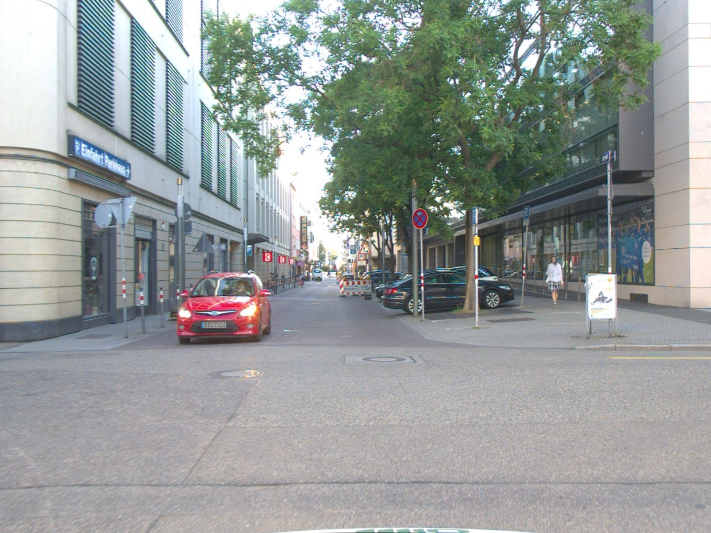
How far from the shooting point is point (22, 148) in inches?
667

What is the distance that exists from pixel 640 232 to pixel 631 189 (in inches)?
64.5

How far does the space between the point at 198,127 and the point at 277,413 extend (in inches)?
1188

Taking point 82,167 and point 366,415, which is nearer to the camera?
point 366,415

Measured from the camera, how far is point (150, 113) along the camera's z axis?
87.3 feet

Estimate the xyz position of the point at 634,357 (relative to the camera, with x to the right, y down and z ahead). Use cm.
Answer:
(470, 145, 1196)

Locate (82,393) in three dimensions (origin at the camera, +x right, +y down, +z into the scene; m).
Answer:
(-3.31, 1.47, 8.82)

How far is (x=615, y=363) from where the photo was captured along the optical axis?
11.0 metres

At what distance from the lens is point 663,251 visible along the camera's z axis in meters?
22.7

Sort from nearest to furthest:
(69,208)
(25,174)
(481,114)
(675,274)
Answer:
(481,114), (25,174), (69,208), (675,274)

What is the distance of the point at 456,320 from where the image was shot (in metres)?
20.5

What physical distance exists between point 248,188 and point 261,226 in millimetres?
5592

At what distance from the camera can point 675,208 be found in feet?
71.7

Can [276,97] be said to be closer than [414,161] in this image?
Yes

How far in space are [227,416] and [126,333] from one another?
40.4 ft

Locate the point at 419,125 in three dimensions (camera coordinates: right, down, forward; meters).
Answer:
(2.13, -4.51, 23.91)

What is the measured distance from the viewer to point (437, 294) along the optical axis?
25129 mm

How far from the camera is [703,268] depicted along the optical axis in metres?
20.8

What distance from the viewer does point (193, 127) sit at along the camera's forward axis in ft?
113

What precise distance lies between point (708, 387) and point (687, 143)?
14562mm

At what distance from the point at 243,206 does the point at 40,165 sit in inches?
1377

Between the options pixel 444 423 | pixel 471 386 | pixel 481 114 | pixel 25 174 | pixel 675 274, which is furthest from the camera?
pixel 675 274

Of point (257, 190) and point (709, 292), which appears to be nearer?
point (709, 292)
